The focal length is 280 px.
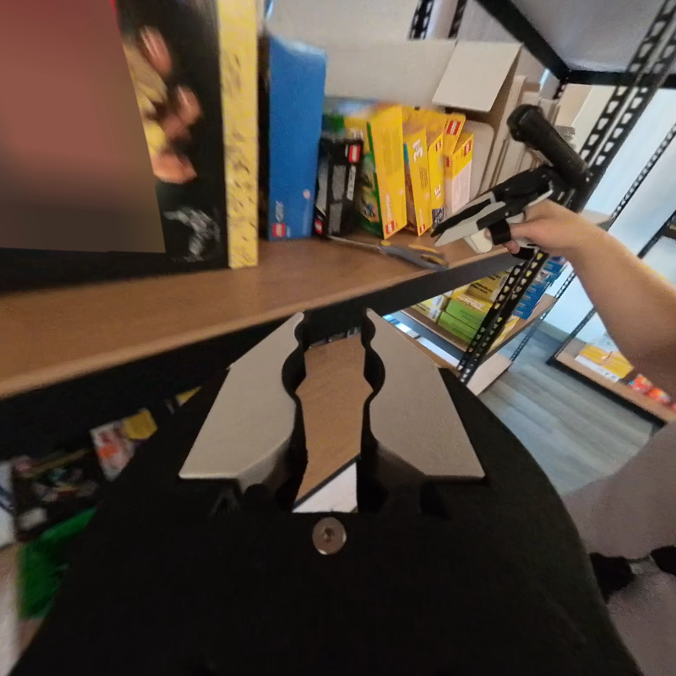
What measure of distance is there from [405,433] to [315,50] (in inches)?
17.17

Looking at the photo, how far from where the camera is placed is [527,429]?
71.97 inches

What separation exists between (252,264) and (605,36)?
1693 millimetres

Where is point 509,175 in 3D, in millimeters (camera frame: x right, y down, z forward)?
(390, -369, 645)

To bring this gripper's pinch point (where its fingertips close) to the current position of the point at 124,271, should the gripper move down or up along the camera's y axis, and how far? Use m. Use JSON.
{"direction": "up", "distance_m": 0.047}

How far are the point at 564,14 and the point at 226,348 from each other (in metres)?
1.616

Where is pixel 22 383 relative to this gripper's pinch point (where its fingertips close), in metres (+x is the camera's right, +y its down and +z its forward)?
(-0.191, 0.042, 0.019)

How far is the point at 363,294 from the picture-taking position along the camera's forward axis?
35.8cm

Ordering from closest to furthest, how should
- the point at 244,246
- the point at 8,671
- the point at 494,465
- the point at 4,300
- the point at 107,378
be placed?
the point at 494,465 → the point at 107,378 → the point at 4,300 → the point at 244,246 → the point at 8,671

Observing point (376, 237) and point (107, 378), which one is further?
point (376, 237)

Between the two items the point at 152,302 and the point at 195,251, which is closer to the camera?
the point at 152,302

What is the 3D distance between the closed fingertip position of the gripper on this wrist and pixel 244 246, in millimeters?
220

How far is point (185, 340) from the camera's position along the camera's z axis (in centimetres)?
22.8

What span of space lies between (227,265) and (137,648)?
1.070 ft

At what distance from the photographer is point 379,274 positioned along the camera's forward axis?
1.289ft

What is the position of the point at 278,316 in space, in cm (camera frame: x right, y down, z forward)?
(-5.9, -2.1, 28.2)

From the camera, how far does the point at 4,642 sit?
1.334ft

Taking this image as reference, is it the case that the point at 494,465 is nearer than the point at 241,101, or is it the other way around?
the point at 494,465

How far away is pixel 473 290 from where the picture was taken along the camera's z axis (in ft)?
4.438

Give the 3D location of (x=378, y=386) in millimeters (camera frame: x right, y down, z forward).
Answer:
(14, 17, 97)

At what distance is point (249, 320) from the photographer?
0.860 feet

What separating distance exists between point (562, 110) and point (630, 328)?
2.340m

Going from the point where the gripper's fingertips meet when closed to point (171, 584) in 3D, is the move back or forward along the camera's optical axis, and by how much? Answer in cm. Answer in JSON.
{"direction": "back", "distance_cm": 10.8}

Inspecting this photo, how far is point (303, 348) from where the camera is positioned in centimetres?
13.0

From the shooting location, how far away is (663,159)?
80.90 inches

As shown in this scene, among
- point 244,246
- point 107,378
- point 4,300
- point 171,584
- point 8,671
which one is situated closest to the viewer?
point 171,584

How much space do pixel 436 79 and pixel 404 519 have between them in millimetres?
668
